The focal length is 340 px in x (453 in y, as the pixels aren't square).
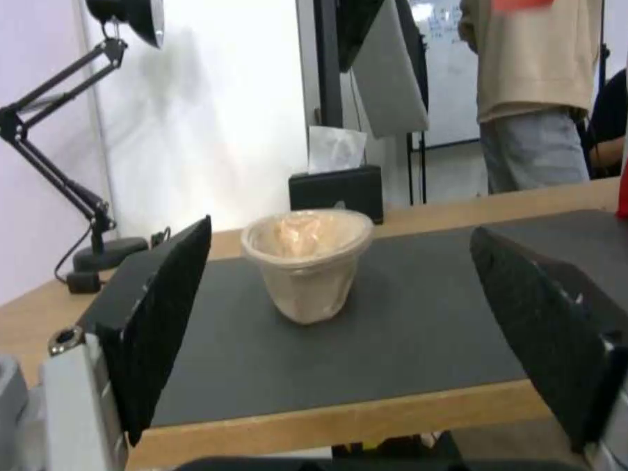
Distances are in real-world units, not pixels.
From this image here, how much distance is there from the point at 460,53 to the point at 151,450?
296.6cm

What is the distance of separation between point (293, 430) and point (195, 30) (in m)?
0.829

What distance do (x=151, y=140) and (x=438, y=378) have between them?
859 mm

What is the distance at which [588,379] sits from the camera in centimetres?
7.6

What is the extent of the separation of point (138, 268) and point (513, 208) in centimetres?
77.0

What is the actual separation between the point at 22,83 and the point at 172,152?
1.250ft

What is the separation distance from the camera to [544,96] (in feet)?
3.629

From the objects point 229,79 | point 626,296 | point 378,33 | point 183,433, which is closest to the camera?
point 183,433

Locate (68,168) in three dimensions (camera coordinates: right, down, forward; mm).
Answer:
(-635, -130, 862)

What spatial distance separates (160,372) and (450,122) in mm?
2965

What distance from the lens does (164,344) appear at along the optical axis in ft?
0.325

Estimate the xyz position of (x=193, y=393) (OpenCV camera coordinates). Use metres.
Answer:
(-0.105, 0.103, 0.292)

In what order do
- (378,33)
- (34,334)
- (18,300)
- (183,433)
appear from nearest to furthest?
1. (183,433)
2. (34,334)
3. (18,300)
4. (378,33)

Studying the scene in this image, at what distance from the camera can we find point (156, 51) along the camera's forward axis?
85.8 cm

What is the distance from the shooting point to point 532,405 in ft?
0.814

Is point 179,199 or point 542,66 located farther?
point 542,66

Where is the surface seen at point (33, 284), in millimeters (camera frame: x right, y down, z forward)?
(-761, 101, 899)

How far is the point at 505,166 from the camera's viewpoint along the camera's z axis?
129.2cm

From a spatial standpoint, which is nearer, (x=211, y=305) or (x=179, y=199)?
(x=211, y=305)

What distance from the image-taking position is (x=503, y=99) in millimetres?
1167

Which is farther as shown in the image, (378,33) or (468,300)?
(378,33)

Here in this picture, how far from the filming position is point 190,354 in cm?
34.8

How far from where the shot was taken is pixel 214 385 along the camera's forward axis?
0.297 metres
